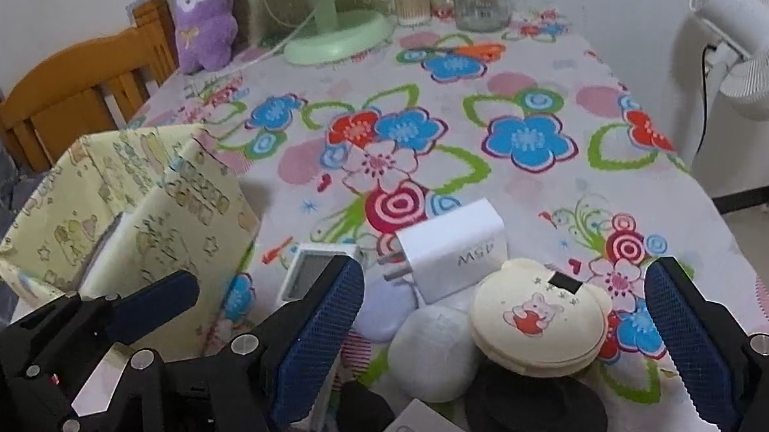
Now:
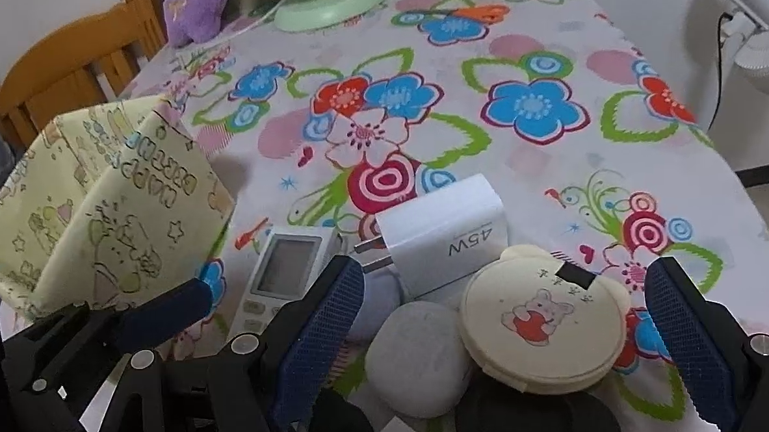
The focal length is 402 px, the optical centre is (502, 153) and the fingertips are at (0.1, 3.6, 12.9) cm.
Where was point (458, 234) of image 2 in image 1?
[466, 247]
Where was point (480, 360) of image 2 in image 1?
[486, 349]
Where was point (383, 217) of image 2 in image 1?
[403, 234]
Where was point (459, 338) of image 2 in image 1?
[469, 334]
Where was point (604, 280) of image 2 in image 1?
[589, 287]
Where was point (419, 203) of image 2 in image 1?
[429, 224]
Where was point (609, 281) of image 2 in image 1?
[594, 288]
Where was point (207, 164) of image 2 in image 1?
[238, 187]
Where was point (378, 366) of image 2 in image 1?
[398, 359]
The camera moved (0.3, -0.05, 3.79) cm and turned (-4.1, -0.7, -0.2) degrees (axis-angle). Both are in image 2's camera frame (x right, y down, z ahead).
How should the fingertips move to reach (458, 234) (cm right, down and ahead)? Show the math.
Same point in image 1: (466, 247)
Lens distortion: too large to triangulate
Depth by eye ≈ 17.3 cm
Right of the camera = (x − centre x) × depth ÷ focal length = (458 − 502) × 17.3 ÷ 402 = -1.9 cm
Down from the camera = (y − centre y) × depth ÷ focal length = (234 − 153) × 17.3 ÷ 402 = 3.5 cm
Offset = (right, down, depth) − fingertips = (-1.9, 3.5, 17.3) − (0.1, 3.6, 12.9) = (-2.0, -0.1, 4.4) cm
Between the fingers? no
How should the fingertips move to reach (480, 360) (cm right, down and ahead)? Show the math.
Same point in image 1: (486, 349)
Lens distortion: large, but it mostly cancels out here
Without the rotation = (486, 349) rotated by (4.1, 0.7, 0.2) degrees = (491, 314)
Disparity in y = 314 − 360 = -46 px
Pixels from centre = 314 − 153 = 161 px
Depth = (focal length × move down − pixels from centre × move ahead) ÷ disparity = (402 × (-0.05) − 161 × 3.79) ÷ (-46) = (-20.1 − 610.19) ÷ (-46) = -630.29 ÷ (-46) = 13.7 cm
Right of the camera ≈ -0.8 cm
Down from the camera ≈ 7.8 cm
Offset = (right, down, depth) − fingertips = (-0.8, 7.8, 13.7) − (0.1, 3.6, 12.9) = (-0.9, 4.2, 0.8) cm
Between the fingers? no
